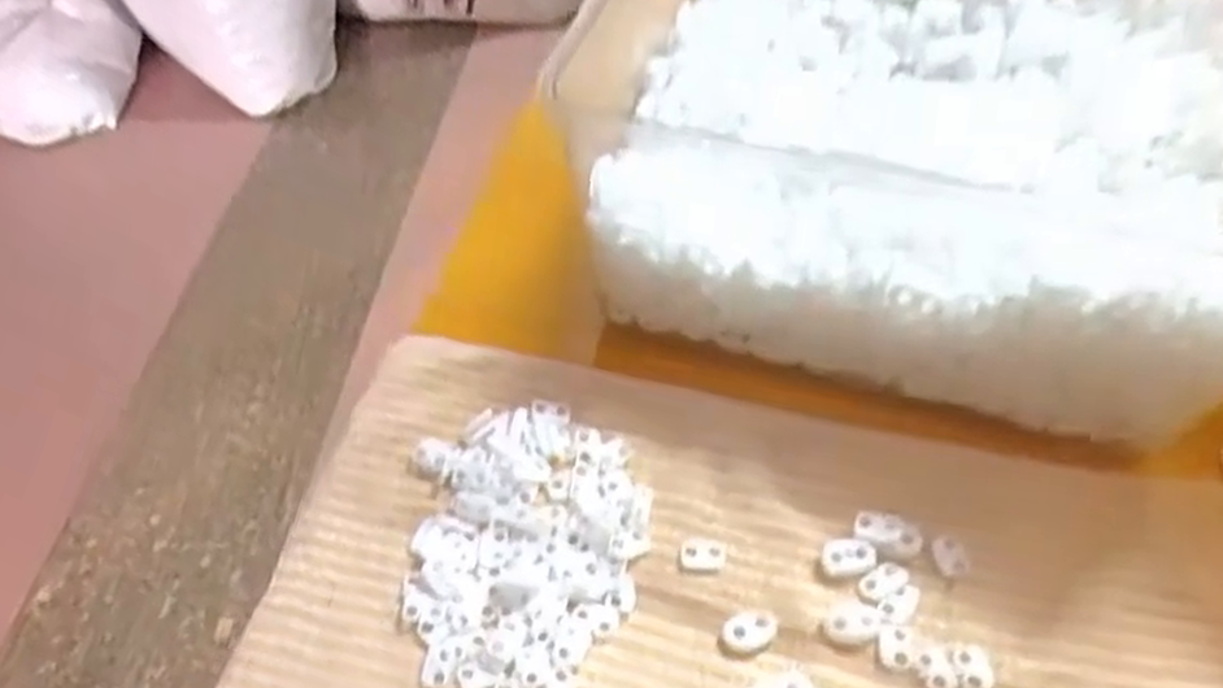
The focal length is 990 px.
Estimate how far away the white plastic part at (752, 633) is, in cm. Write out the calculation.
Edges: (719, 633), (777, 633)
Real size ≈ 2.3 cm
Size in the image = 777 − 719 = 58 px
Depth = focal length × real size ÷ size in the image = 990 × 2.3 ÷ 58 = 39.3 cm
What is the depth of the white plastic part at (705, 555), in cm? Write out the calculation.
Edges: (678, 555), (726, 555)
Real size ≈ 2.1 cm
Size in the image = 726 − 678 = 48 px
Depth = focal length × real size ÷ size in the image = 990 × 2.1 ÷ 48 = 43.3 cm
